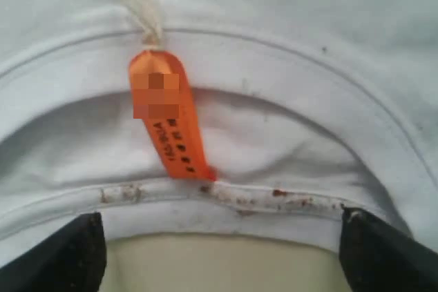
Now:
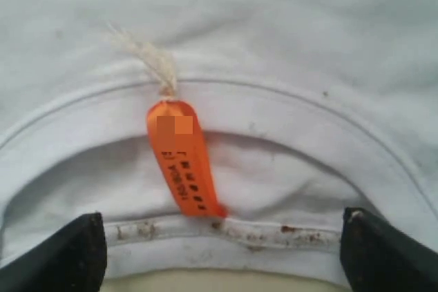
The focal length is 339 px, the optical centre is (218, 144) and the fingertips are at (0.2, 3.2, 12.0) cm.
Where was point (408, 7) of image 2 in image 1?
out of view
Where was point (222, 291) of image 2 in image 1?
[211, 256]
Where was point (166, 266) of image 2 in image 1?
[153, 231]
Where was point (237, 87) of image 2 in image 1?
[229, 39]
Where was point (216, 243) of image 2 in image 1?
[205, 207]
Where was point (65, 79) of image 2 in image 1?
[38, 26]
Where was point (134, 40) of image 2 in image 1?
out of view
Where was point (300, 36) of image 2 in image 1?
out of view
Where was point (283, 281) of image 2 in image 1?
[274, 247]
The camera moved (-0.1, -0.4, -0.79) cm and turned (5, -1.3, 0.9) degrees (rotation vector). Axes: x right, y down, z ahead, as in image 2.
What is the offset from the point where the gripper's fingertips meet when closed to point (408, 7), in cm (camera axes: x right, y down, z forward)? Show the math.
Match in image 1: out of view, so can't triangulate
Depth by eye ≈ 10.9 cm
Right of the camera = (x − centre x) × depth ÷ focal length = (408 − 218) × 10.9 ÷ 339 = 6.1 cm
Down from the camera = (y − centre y) × depth ÷ focal length = (7 − 144) × 10.9 ÷ 339 = -4.4 cm
From the fingertips = (right, down, depth) − fingertips = (6.1, -4.4, 10.9) − (0.2, 3.2, 12.0) = (5.9, -7.6, -1.1) cm
Between the fingers? no
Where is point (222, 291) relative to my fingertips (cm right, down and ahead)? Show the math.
Match in image 1: (211, 256)
Lens distortion: small
With the camera's turn undone = (211, 256) rotated by (-5, 1.3, -0.9) degrees = (221, 290)
Parallax in x = 221 − 222 = -1 px, too small to triangulate
Depth by eye ≈ 14.5 cm
Right of the camera = (x − centre x) × depth ÷ focal length = (222 − 218) × 14.5 ÷ 339 = 0.2 cm
Down from the camera = (y − centre y) × depth ÷ focal length = (291 − 144) × 14.5 ÷ 339 = 6.3 cm
From the fingertips = (right, down, depth) − fingertips = (0.2, 6.3, 14.5) − (0.2, 3.2, 12.0) = (0.0, 3.1, 2.5) cm
Between the fingers? no
